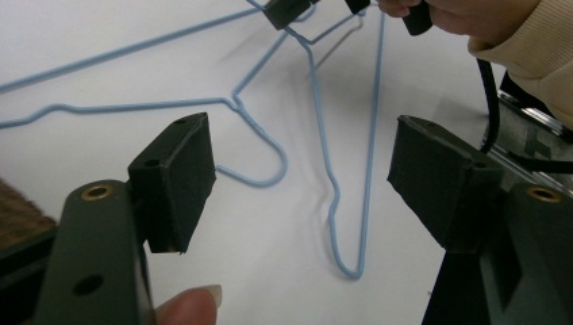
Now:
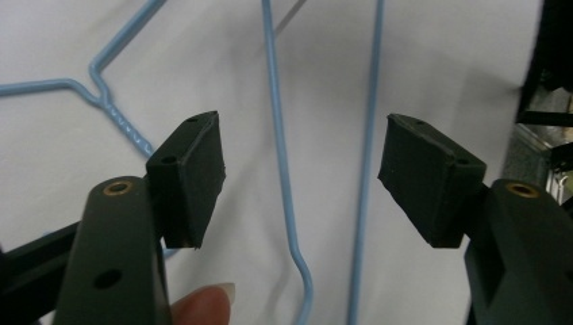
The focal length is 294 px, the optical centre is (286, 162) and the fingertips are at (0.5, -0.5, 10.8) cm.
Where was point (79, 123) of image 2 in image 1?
[228, 120]
